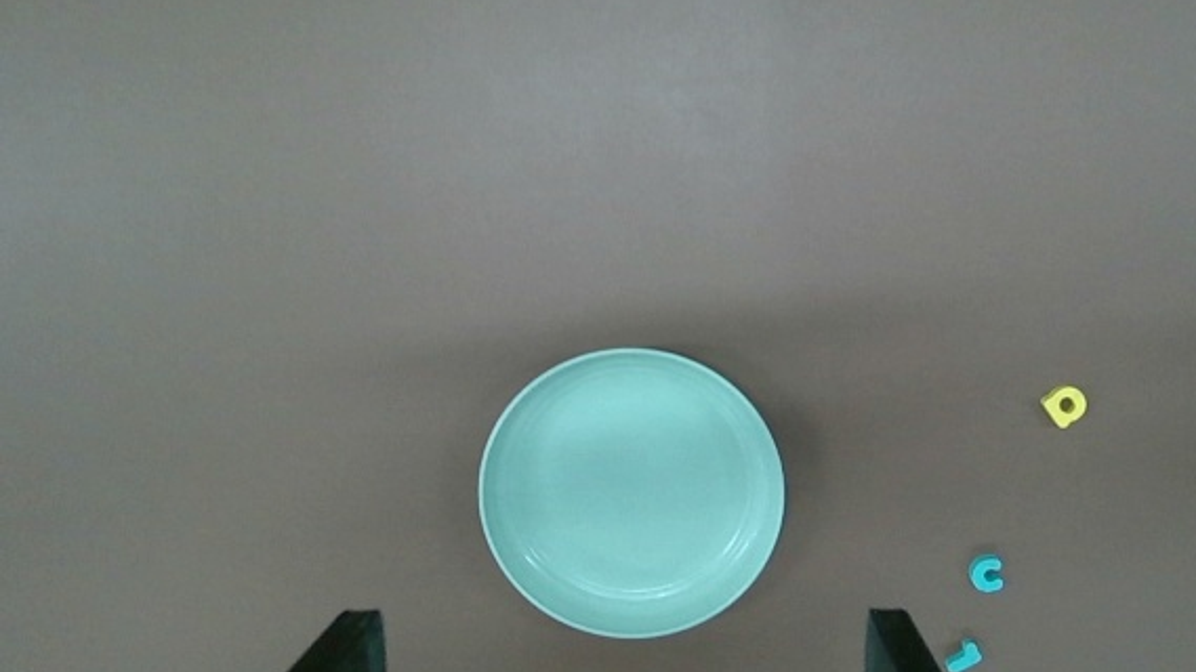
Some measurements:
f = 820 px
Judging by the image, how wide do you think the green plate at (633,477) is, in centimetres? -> The green plate at (633,477): about 19.6 cm.
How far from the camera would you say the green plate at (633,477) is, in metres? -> 0.546 m from the camera.
